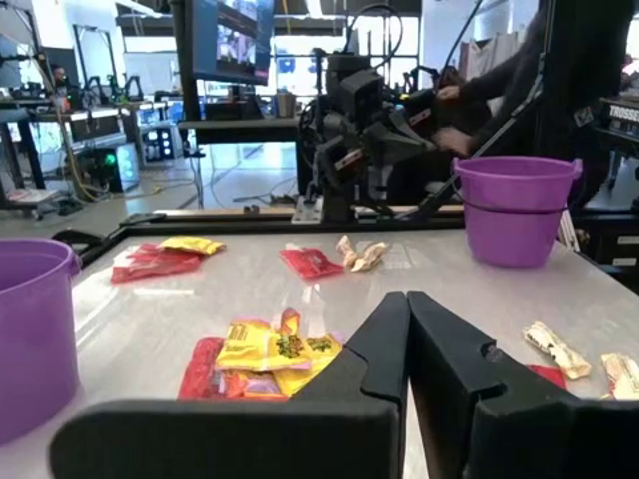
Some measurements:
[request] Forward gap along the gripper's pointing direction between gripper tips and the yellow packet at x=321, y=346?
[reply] 9.6 in
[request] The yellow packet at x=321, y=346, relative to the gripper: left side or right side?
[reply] left
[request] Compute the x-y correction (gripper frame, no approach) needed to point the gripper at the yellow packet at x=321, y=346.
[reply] left by 2.1 in and down by 6.6 in
